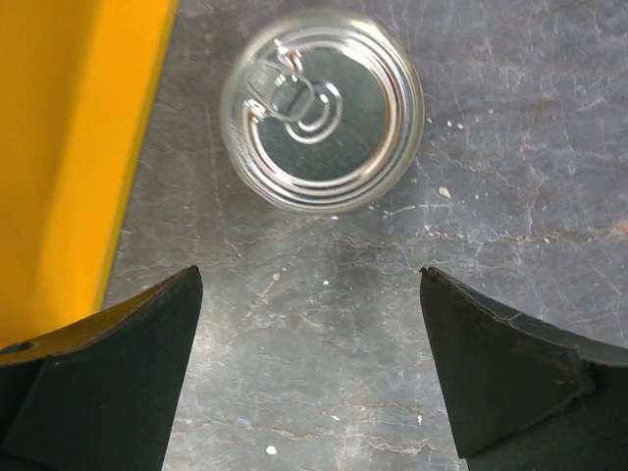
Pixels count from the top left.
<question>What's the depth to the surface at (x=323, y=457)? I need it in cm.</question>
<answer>27.9 cm</answer>
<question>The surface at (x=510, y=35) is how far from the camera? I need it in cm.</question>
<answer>25.3 cm</answer>
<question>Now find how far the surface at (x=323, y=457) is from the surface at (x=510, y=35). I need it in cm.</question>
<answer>32.2 cm</answer>
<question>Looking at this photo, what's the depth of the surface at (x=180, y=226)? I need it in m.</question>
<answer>0.282 m</answer>
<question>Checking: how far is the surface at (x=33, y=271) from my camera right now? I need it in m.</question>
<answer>0.281 m</answer>
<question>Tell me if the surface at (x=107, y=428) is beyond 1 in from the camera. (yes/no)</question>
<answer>Yes</answer>
